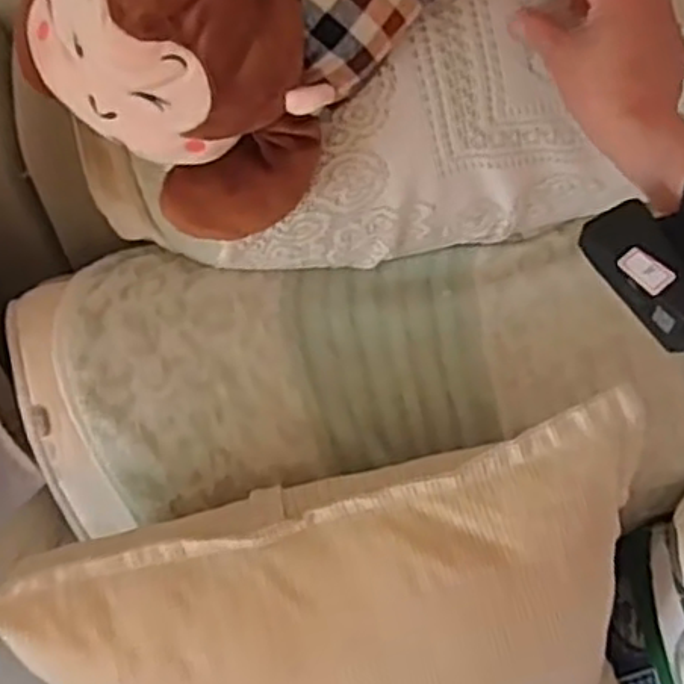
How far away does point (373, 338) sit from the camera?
0.648 m

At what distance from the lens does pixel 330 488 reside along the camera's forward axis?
58.5 centimetres

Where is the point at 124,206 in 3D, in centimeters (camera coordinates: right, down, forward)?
(-14.4, -9.2, 58.6)

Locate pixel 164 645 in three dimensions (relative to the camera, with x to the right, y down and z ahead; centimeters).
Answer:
(-10.6, 17.9, 55.8)

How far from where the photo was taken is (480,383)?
2.197 ft

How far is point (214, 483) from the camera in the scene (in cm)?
66.2

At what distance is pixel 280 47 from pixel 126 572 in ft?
1.074

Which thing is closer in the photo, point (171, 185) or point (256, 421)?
point (171, 185)

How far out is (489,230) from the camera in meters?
0.623

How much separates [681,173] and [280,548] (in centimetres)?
32.1

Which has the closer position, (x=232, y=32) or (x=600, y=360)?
(x=232, y=32)

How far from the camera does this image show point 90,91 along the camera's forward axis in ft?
1.519

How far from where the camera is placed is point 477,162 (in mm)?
565

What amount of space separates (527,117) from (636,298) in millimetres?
195

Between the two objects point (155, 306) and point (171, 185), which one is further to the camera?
point (155, 306)

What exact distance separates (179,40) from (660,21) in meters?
0.270

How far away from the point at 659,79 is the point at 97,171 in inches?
13.89

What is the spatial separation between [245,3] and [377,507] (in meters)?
0.309

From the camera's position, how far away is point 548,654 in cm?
62.8

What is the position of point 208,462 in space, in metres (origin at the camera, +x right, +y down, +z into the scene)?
(-0.095, 0.083, 0.645)

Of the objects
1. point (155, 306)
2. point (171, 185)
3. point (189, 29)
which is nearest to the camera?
point (189, 29)

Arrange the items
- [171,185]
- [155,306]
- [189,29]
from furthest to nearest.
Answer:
[155,306] > [171,185] > [189,29]

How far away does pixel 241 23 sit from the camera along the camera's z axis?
0.426m
